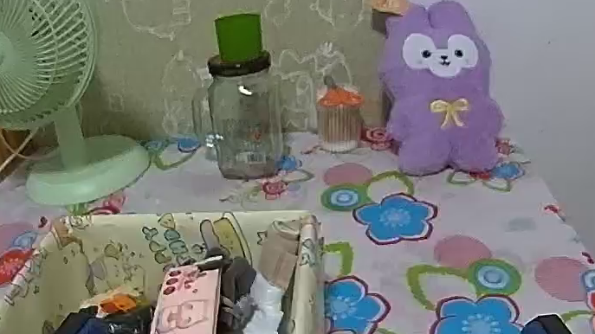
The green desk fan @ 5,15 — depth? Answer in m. 0.453
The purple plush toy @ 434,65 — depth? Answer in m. 0.597
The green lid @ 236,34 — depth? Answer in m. 0.563
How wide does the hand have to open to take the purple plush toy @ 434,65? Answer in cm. 11.7
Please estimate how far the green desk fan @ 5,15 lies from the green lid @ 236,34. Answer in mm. 250
